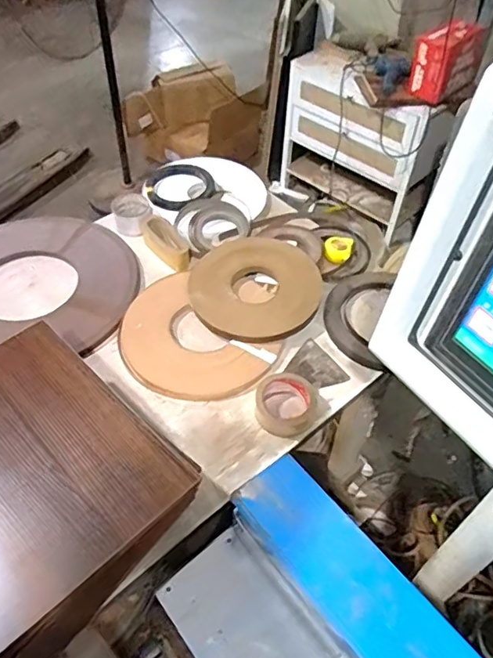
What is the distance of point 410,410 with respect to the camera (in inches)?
68.67

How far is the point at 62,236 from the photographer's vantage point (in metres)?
1.17

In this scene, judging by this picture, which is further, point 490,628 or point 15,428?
point 490,628

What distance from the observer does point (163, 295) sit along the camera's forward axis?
1.04 metres

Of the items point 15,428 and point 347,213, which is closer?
point 15,428

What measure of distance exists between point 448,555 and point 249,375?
0.41m

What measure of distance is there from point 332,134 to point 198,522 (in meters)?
1.98

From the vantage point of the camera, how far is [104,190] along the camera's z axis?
8.759 ft

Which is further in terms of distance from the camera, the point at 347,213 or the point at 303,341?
the point at 347,213

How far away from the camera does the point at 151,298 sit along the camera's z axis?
1034mm

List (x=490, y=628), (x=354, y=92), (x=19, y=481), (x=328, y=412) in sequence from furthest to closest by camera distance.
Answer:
(x=354, y=92), (x=490, y=628), (x=328, y=412), (x=19, y=481)

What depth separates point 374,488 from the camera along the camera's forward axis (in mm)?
1689

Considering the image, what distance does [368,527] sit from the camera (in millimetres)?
1628

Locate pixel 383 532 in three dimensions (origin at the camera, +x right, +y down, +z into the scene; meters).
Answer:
(0.410, 0.610, 1.614)

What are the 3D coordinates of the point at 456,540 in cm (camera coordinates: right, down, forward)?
(30.3, 30.5, 77.5)

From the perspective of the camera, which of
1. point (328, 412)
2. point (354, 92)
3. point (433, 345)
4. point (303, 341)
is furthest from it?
point (354, 92)

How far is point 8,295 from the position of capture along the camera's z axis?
1.06 m

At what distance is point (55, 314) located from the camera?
102.1 centimetres

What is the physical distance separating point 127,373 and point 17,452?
276 millimetres

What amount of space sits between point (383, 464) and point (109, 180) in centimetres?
184.9

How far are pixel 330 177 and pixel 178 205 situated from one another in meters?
1.50

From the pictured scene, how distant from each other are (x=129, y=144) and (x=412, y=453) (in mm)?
1838

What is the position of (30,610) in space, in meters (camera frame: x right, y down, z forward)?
(-0.226, 0.296, 0.567)
